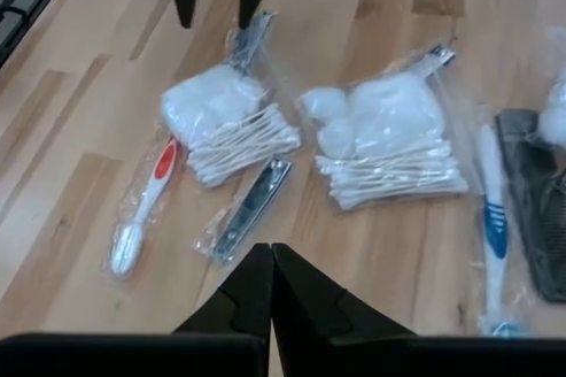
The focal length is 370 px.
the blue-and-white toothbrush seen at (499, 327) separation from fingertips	6 in.
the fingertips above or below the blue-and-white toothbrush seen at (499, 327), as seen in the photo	Above.
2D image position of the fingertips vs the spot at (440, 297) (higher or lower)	Higher.
